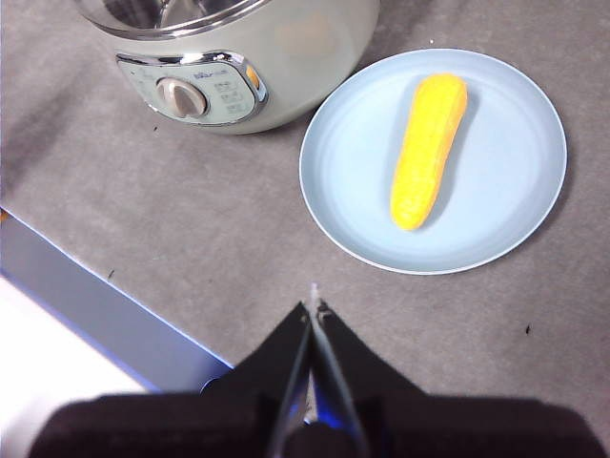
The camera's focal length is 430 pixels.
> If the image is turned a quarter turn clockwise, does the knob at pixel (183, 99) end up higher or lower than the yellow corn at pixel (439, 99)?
higher
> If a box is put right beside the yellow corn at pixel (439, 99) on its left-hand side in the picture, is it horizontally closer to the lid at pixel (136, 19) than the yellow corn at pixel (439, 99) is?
yes
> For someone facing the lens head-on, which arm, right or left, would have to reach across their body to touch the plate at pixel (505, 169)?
right
